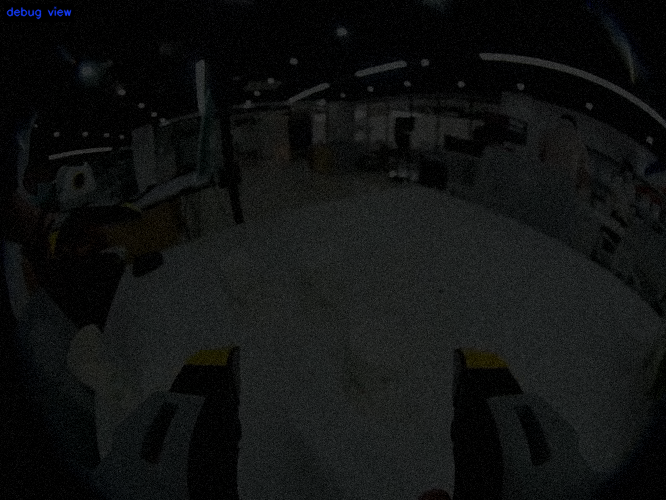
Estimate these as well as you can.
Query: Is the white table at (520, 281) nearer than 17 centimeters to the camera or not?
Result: No.
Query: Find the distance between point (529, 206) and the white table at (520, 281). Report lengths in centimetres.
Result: 49.9
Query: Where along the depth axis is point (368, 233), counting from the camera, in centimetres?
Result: 51.4
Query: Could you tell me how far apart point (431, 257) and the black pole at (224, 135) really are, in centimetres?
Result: 67.0
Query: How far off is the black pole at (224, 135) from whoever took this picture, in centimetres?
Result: 53.7
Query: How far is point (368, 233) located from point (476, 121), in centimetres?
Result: 561.5
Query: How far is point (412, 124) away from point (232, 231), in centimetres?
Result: 440.2
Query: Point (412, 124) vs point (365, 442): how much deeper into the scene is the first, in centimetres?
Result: 359.5
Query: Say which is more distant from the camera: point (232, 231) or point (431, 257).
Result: point (232, 231)
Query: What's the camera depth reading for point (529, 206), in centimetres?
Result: 61.1
